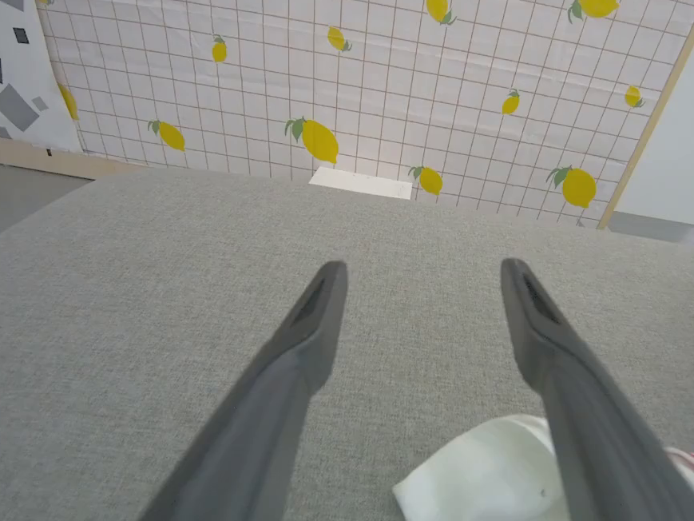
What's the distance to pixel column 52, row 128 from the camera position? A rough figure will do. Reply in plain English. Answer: Somewhere near 99 cm.
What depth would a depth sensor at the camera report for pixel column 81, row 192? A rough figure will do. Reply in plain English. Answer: The depth is 38 cm.
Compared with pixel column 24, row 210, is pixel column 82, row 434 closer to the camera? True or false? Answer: true
